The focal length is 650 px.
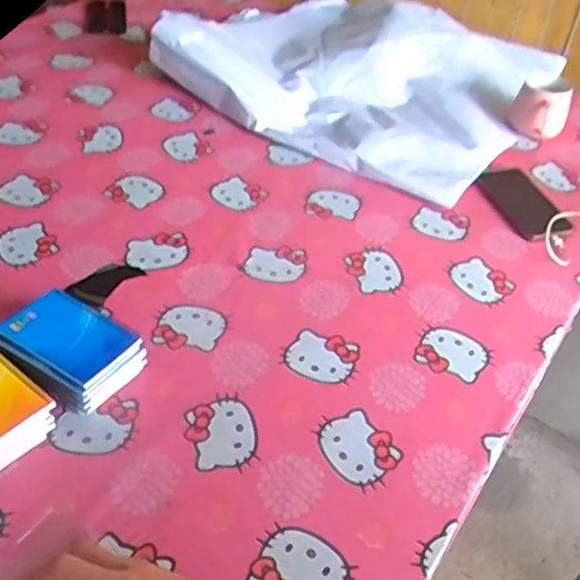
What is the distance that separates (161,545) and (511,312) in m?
0.509

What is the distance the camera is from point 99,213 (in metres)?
0.935

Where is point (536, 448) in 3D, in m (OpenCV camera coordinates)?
(0.677, 0.436, 1.789)

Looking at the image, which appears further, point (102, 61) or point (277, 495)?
point (102, 61)

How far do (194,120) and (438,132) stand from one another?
42.1 cm

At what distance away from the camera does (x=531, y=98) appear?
1.176 metres

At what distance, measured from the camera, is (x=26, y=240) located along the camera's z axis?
0.880 meters

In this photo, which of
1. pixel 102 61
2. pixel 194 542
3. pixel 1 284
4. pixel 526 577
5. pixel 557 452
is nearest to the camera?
pixel 194 542

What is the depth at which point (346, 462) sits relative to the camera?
65.5cm

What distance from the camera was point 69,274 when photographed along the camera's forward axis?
2.738 ft

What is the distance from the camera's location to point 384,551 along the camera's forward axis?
0.589 meters

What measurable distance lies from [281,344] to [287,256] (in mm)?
160

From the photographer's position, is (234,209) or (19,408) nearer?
(19,408)

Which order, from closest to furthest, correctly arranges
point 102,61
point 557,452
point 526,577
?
point 102,61 → point 526,577 → point 557,452

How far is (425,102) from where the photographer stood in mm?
1181

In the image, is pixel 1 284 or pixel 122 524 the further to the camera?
pixel 1 284

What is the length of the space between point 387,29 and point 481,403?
0.856 meters

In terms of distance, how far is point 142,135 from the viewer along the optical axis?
1.097 metres

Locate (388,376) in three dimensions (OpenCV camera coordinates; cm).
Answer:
(11.1, 9.8, 74.1)

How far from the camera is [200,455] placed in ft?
2.137

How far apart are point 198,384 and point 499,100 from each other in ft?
2.817

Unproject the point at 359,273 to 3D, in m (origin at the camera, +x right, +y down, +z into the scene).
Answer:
(0.092, -0.023, 0.871)

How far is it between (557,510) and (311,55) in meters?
1.282
